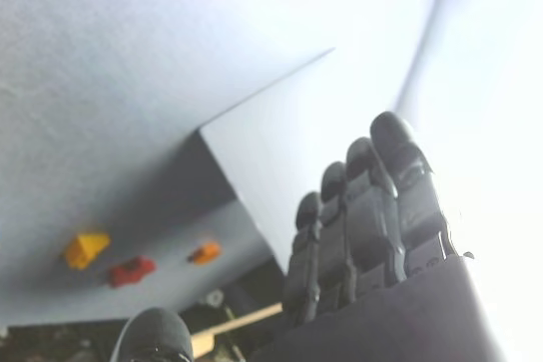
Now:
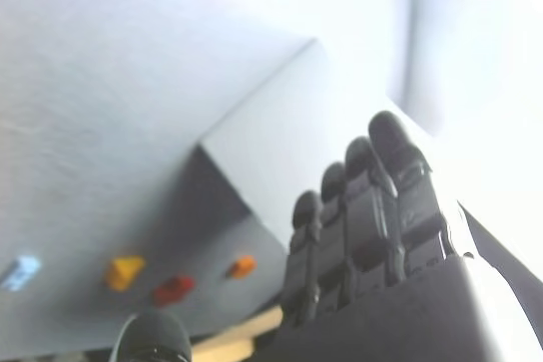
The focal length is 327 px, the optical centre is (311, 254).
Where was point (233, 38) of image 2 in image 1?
[254, 34]
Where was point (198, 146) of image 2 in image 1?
[195, 133]
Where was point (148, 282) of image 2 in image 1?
[109, 261]
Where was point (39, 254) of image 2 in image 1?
[1, 223]
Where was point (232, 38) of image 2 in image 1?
[253, 34]
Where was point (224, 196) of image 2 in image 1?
[206, 184]
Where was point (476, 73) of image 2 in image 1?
[464, 108]
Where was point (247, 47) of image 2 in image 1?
[265, 45]
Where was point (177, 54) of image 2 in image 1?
[197, 40]
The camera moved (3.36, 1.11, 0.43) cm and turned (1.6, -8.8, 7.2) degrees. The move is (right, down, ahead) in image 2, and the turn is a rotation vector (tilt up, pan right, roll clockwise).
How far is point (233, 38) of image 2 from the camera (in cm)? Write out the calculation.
Match in image 1: (254, 34)
Lens distortion: small
With the camera's turn undone = (254, 34) rotated by (-1.6, 8.8, -7.2) degrees = (280, 57)
Disparity in x = 280 - 233 = 47 px
Pixels from centre = 280 - 311 = -31 px
Depth = (focal length * move right - pixels from centre * move ahead) / disparity = (327 * 3.36 - (-31) * 0.43) / 47 = (1098.72 - (-13.33)) / 47 = 1112.05 / 47 = 23.7 cm
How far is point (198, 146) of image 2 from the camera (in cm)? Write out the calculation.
Match in image 1: (195, 133)
Lens distortion: small
With the camera's turn undone = (195, 133) rotated by (-1.6, 8.8, -7.2) degrees = (237, 160)
Disparity in x = 237 - 198 = 39 px
Pixels from centre = 237 - 311 = -74 px
Depth = (focal length * move right - pixels from centre * move ahead) / disparity = (327 * 3.36 - (-74) * 0.43) / 39 = (1098.72 - (-31.82)) / 39 = 1130.54 / 39 = 29.0 cm
